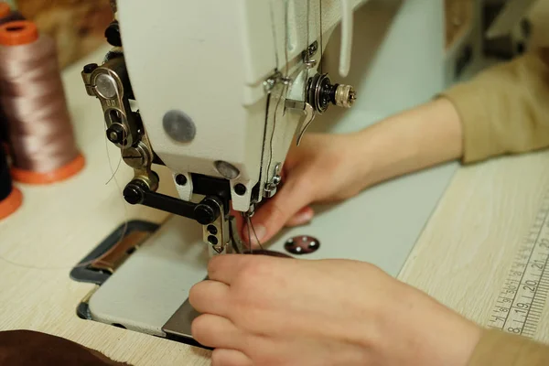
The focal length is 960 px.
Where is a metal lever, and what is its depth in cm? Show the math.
Location: (172, 203)
Edge pixels: (123, 190), (220, 214)
Span in pixels = √((220 - 123)² + (214 - 190)²) = 100 px
Real span ≈ 7.0 cm
Distance from the camera = focal length · real span / span in pixels = 960 · 7.0 / 100 = 67.2 cm
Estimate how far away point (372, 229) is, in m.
0.81
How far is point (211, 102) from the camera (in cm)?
61.6
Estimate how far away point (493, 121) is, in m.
0.88
